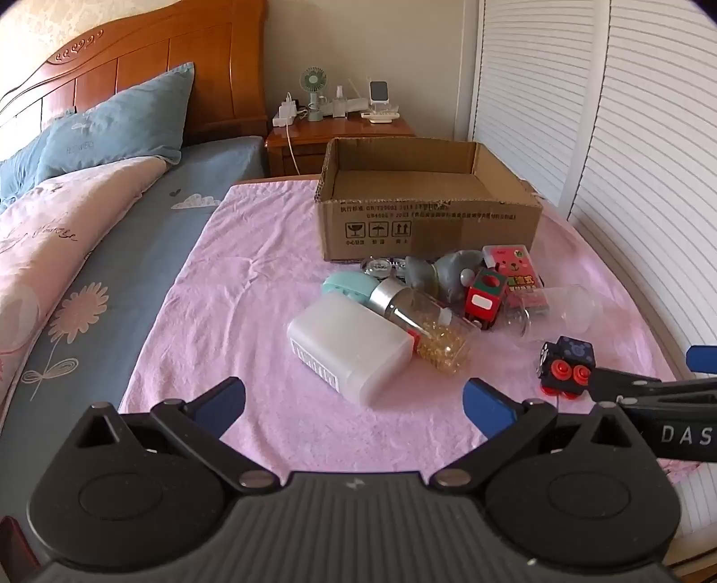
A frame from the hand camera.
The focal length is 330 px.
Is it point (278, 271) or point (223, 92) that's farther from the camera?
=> Looking at point (278, 271) and point (223, 92), the one further back is point (223, 92).
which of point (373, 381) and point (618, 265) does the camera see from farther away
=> Out of point (373, 381) and point (618, 265), the one further from the camera is point (618, 265).
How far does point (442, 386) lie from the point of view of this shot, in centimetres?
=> The estimated depth of point (442, 386) from the camera is 25.4 cm.
